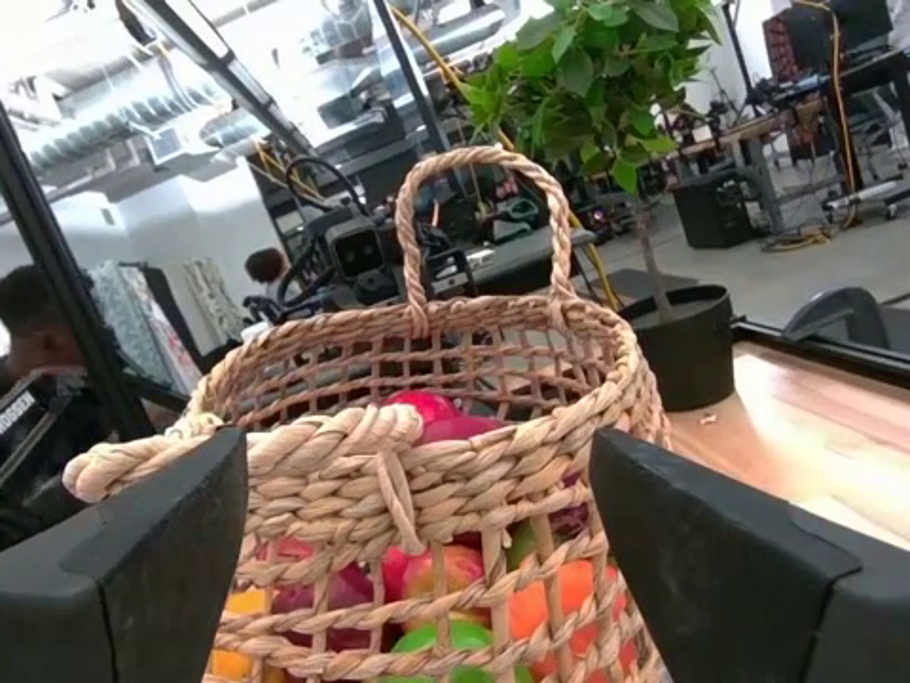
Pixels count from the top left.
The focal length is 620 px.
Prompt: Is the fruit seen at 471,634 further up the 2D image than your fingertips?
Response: No.

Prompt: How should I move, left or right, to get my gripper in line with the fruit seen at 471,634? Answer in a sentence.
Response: In this image, the fruit seen at 471,634 sits on the gripper's right.

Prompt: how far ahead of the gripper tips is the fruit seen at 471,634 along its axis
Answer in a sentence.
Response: The along-axis distance from the fingertips to the fruit seen at 471,634 works out to 0.073 m.

